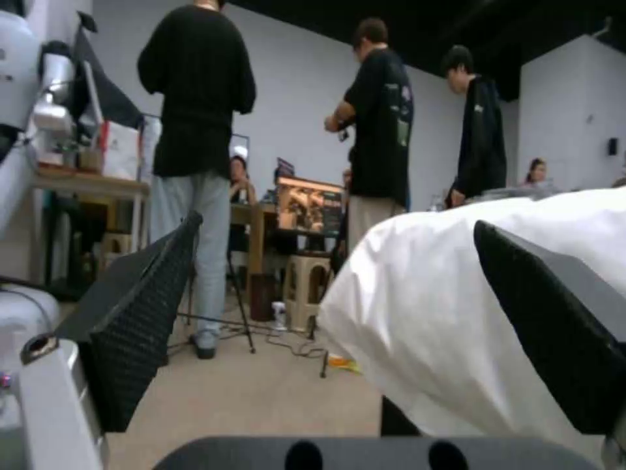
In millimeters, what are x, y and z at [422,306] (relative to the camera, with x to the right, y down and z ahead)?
(117, 57, 345)

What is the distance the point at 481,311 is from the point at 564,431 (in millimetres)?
88

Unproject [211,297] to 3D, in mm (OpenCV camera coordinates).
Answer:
(-550, 249, 1707)

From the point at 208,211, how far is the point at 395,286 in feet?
4.646

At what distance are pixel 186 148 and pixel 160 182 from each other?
183 mm

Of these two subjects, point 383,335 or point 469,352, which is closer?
point 469,352

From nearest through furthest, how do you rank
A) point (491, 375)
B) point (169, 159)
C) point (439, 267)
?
point (491, 375)
point (439, 267)
point (169, 159)

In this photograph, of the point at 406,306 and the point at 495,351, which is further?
the point at 406,306

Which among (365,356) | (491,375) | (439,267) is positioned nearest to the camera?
(491,375)

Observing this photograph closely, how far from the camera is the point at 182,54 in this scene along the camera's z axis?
1523mm

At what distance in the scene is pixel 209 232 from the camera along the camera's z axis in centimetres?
166.6

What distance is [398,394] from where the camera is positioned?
1.196 ft

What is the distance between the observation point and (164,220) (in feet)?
5.055

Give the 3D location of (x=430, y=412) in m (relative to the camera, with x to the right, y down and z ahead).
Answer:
(0.117, 0.133, 0.320)

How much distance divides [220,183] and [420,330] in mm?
1477

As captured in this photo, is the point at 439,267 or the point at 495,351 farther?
the point at 439,267

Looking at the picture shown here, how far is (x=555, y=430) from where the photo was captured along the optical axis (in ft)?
0.715

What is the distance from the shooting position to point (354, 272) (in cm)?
48.6

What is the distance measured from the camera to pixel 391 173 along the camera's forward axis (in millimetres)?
1663

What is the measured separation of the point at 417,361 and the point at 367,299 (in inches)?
4.43

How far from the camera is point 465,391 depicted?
282 millimetres

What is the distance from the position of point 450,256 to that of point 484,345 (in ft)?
0.277

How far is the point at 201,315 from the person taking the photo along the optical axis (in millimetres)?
1714
